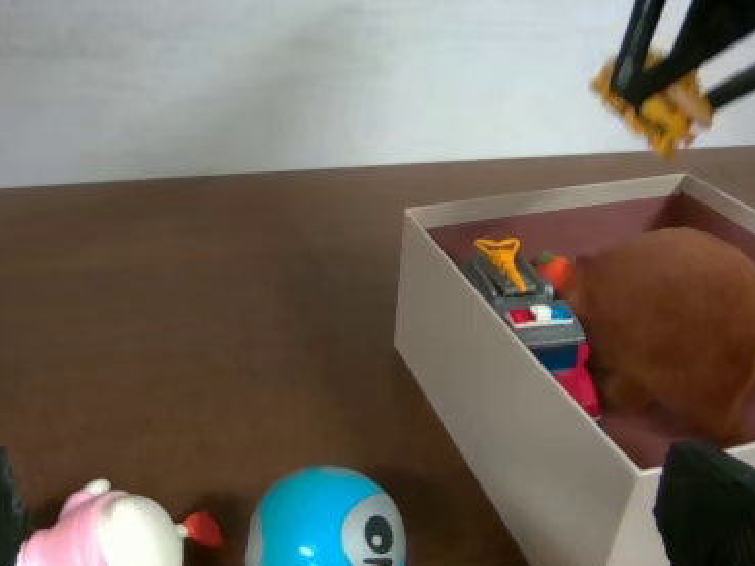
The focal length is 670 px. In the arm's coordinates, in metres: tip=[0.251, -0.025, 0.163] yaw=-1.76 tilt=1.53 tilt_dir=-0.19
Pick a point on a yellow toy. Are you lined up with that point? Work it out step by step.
Yellow toy: pixel (650, 104)
Spot straight below the gripper: below the picture
Gap right in the picture ≈ 0.136 m
Gap up in the picture ≈ 0.222 m
Picture right, in the arm's axes = (cos(yaw), sin(yaw)) = (cos(-1.76), sin(-1.76)) = (-0.188, -0.982)
Picture up, in the arm's axes = (-sin(yaw), cos(yaw)) = (0.982, -0.188)
Move = gap right * picture right + gap up * picture up = 0.136 * (-0.188, -0.982) + 0.222 * (0.982, -0.188) = (0.192, -0.175) m
Target = tip + move = (0.251, -0.025) + (0.192, -0.175) = (0.443, -0.200) m
Length of the move = sqrt(0.192^2 + (-0.175)^2) = 0.260 m
Lined up (within 0.02 m)? 0.260 >= 0.02, so no
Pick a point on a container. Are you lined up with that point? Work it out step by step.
Container: pixel (498, 383)
Spot straight below the gripper: below the picture
Gap right in the picture ≈ 0.068 m
Gap up in the picture ≈ 0.156 m
Picture right, in the arm's axes = (cos(yaw), sin(yaw)) = (cos(-1.76), sin(-1.76)) = (-0.188, -0.982)
Picture up, in the arm's axes = (-sin(yaw), cos(yaw)) = (0.982, -0.188)
Move = gap right * picture right + gap up * picture up = 0.068 * (-0.188, -0.982) + 0.156 * (0.982, -0.188) = (0.140, -0.096) m
Target = tip + move = (0.251, -0.025) + (0.140, -0.096) = (0.391, -0.121) m
Length of the move = sqrt(0.140^2 + (-0.096)^2) = 0.170 m
Lined up (within 0.02 m)? 0.170 >= 0.02, so no
